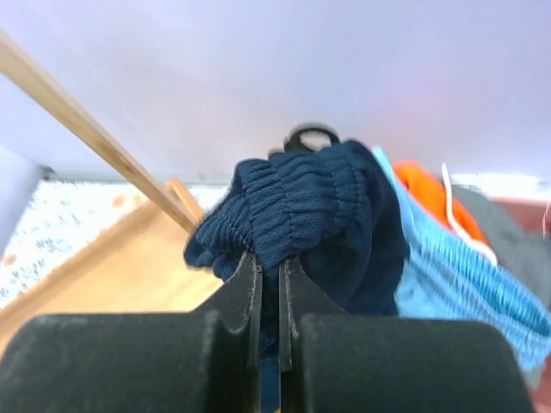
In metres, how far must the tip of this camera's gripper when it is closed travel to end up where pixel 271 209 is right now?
0.030

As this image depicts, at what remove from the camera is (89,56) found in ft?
1.521

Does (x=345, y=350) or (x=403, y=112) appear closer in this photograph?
(x=345, y=350)

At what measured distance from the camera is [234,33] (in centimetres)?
39.1

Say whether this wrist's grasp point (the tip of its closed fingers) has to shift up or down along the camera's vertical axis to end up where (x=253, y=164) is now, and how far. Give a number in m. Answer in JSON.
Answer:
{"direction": "up", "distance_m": 0.037}

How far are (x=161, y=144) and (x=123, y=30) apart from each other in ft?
0.777

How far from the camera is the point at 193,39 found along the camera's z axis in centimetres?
40.8

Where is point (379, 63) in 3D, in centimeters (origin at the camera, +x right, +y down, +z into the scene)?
(12.1, -17.2, 39.4)

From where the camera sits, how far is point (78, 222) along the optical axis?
0.699 metres

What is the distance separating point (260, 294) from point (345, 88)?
15.64 inches

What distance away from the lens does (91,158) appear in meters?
0.721

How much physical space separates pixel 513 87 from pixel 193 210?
481 mm

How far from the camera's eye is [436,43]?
0.360 m

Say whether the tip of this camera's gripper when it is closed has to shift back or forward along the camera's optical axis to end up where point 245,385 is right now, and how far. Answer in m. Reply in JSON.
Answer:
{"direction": "back", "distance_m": 0.087}

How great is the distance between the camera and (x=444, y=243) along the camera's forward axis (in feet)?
1.210

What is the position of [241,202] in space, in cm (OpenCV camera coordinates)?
(-1.3, -0.3, 13.0)

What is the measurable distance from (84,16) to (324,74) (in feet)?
0.988

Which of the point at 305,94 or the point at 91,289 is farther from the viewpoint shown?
the point at 91,289

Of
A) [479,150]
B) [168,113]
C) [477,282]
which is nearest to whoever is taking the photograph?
[477,282]

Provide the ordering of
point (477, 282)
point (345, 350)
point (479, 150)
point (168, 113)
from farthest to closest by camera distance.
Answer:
point (168, 113) > point (479, 150) > point (477, 282) > point (345, 350)

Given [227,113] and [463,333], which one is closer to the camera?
[463,333]

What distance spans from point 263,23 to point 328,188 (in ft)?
1.038

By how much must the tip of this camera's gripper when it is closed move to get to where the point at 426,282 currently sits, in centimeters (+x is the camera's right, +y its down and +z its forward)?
(16.5, 6.0, 21.6)

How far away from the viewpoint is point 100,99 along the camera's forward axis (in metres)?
0.542

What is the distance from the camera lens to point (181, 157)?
65.4 cm

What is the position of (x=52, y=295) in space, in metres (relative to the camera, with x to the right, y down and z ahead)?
(-0.411, 0.157, 0.617)

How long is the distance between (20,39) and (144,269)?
1.277ft
